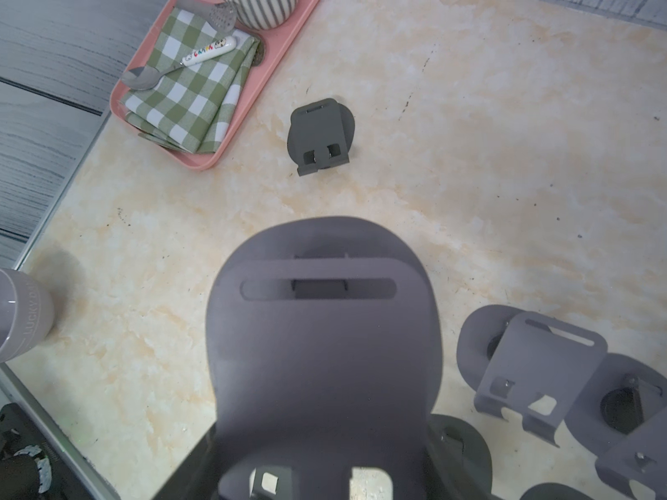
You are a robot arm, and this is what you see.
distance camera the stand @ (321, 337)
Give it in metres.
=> 0.073 metres.
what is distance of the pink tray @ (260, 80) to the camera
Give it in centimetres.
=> 36.7 centimetres.
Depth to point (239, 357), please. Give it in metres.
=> 0.073 metres.
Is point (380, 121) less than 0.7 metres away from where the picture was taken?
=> Yes.
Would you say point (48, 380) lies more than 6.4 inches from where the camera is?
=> Yes.
